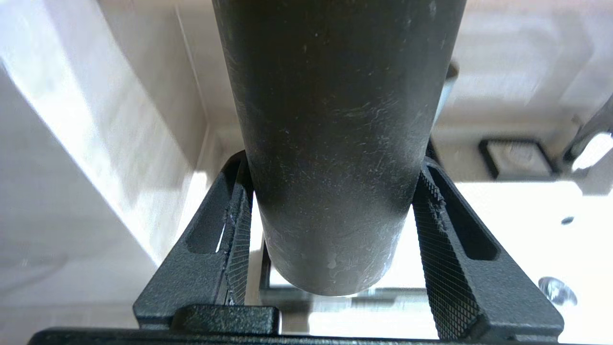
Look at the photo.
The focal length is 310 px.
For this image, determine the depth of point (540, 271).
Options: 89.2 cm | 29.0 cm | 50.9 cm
50.9 cm
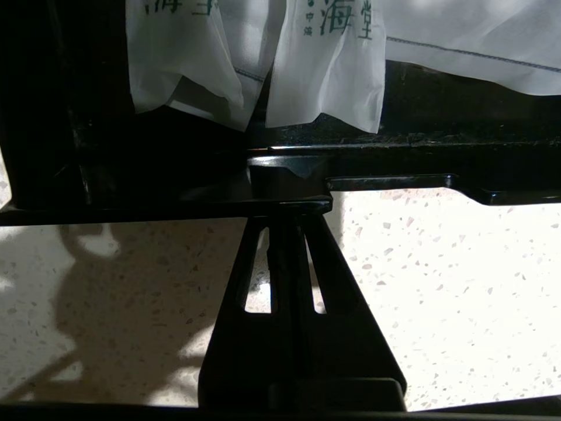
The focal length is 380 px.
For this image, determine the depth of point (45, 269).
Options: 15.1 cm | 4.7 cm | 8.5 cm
15.1 cm
